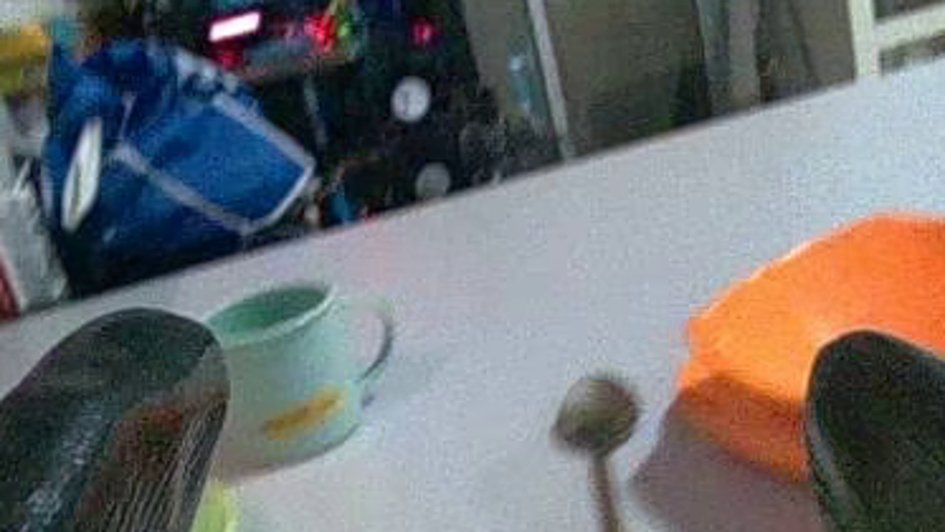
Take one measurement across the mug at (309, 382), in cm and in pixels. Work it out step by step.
Real size ≈ 9.2 cm
Opposite edges: (294, 284), (320, 449)
Apparent size = √((320 - 294)² + (449 - 284)²) = 167 px
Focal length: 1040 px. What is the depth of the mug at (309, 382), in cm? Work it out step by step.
Depth = focal length × real size / apparent size = 1040 × 9.2 / 167 = 57.3 cm
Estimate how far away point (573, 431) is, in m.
0.492
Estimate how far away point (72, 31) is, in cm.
116.3
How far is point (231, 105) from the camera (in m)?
1.087
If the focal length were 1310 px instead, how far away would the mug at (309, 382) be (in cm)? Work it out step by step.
Depth = focal length × real size / apparent size = 1310 × 9.2 / 167 = 72.2 cm
